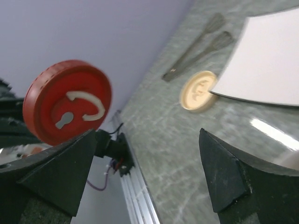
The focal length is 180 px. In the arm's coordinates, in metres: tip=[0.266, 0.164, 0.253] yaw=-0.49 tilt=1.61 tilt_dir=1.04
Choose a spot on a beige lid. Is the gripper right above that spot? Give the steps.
Beige lid: pixel (198, 90)
Spot straight below the gripper: (277, 199)
Offset right in the picture ~ -0.075 m
Offset up in the picture ~ 0.294 m
Picture right, in the arm's axes = (cos(yaw), sin(yaw)) = (cos(-0.49), sin(-0.49)) = (0.882, -0.471)
Picture up, in the arm's axes = (-sin(yaw), cos(yaw)) = (0.471, 0.882)
Move = offset right * picture right + offset up * picture up = -0.075 * (0.882, -0.471) + 0.294 * (0.471, 0.882) = (0.072, 0.295) m
Goal = tip + move = (0.266, 0.164) + (0.072, 0.295) = (0.338, 0.459) m
Distance to move = sqrt(0.072**2 + 0.295**2) = 0.304 m
Lined up (within 0.02 m)? 0.304 >= 0.02, so no
